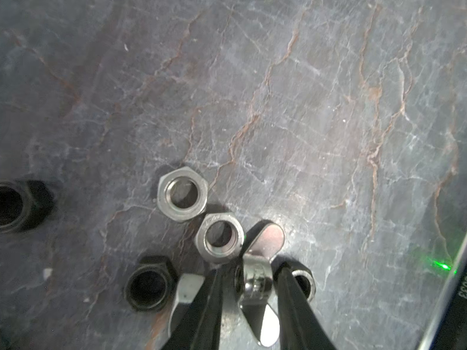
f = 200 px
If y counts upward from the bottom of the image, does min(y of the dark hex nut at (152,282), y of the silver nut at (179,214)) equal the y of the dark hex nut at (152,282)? Yes
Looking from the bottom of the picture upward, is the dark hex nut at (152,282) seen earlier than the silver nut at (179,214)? Yes
